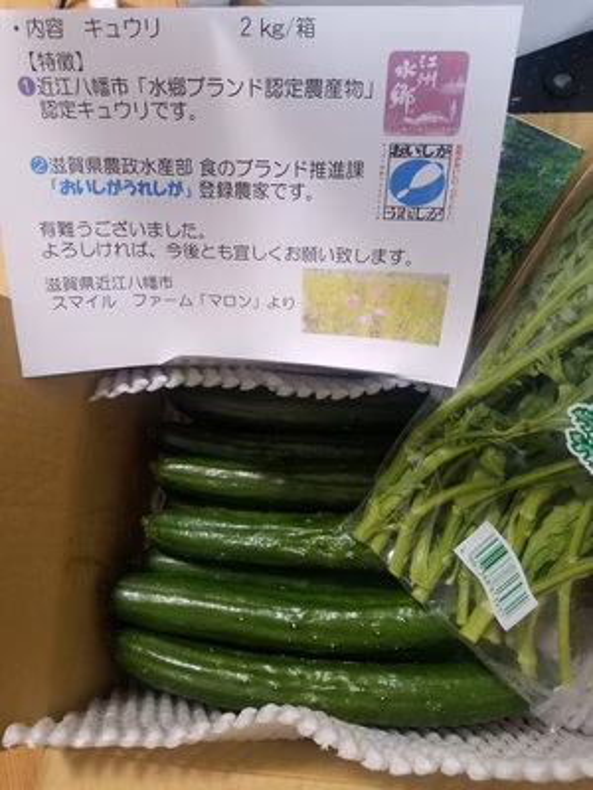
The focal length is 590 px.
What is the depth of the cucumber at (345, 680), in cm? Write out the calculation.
Opposite edges: (119, 664), (524, 703)
True size ≈ 20.3 cm
Size in the image = √((524 − 119)² + (703 − 664)²) = 407 px
Distance from the camera = focal length × true size ÷ size in the image = 590 × 20.3 ÷ 407 = 29.4 cm
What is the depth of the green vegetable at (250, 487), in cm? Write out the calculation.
Opposite edges: (154, 474), (367, 492)
True size ≈ 12.6 cm
Size in the image = √((367 − 154)² + (492 − 474)²) = 214 px
Distance from the camera = focal length × true size ÷ size in the image = 590 × 12.6 ÷ 214 = 34.7 cm
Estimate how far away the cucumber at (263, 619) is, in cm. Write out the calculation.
Opposite edges: (112, 603), (447, 630)
True size ≈ 17.1 cm
Size in the image = √((447 − 112)² + (630 − 603)²) = 336 px
Distance from the camera = focal length × true size ÷ size in the image = 590 × 17.1 ÷ 336 = 30.0 cm
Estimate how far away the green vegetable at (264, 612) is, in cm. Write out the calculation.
Opposite edges: (112, 601), (449, 632)
True size ≈ 17.2 cm
Size in the image = √((449 − 112)² + (632 − 601)²) = 338 px
Distance from the camera = focal length × true size ÷ size in the image = 590 × 17.2 ÷ 338 = 30.0 cm
